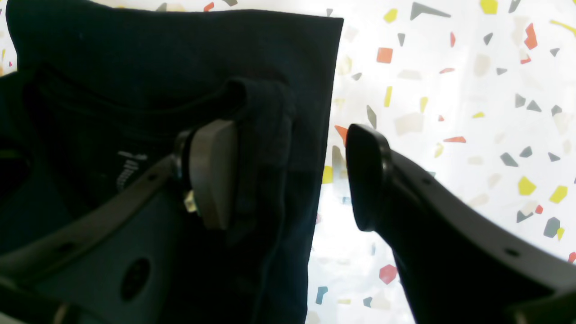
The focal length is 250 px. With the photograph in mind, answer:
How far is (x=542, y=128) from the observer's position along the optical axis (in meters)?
0.153

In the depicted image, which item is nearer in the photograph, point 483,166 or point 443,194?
point 443,194

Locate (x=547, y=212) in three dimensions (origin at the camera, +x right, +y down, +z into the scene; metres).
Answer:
(0.170, 0.033, 0.159)

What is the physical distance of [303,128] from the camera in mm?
137

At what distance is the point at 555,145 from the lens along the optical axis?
15.4 centimetres

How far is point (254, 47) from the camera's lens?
132 millimetres

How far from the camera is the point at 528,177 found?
0.516 feet

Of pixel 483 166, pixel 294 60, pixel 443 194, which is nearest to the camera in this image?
pixel 443 194

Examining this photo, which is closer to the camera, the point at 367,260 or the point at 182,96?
the point at 182,96

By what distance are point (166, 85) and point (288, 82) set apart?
67 mm

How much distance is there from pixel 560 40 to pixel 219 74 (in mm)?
205

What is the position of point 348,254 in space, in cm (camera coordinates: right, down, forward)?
(4.2, 6.4, 17.2)

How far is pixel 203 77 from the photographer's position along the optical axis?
5.35 inches

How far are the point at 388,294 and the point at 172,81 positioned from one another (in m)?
0.196

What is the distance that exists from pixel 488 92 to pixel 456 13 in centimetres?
5.2

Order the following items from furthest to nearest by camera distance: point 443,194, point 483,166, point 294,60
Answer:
point 483,166, point 294,60, point 443,194

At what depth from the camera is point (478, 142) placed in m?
0.157

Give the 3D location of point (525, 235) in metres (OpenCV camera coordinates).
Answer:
(0.158, 0.049, 0.162)

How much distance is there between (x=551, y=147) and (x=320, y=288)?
0.579ft

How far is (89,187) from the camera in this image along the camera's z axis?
0.148 metres

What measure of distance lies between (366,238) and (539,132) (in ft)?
0.418

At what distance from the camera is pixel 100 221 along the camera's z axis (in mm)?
62
